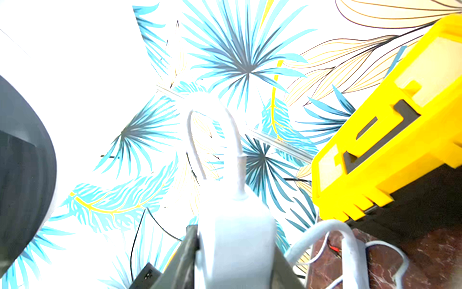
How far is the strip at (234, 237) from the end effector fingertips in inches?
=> 1.4 inches
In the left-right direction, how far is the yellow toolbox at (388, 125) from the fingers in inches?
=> right by 10.3 inches
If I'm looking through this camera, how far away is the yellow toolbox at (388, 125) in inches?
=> 10.4 inches
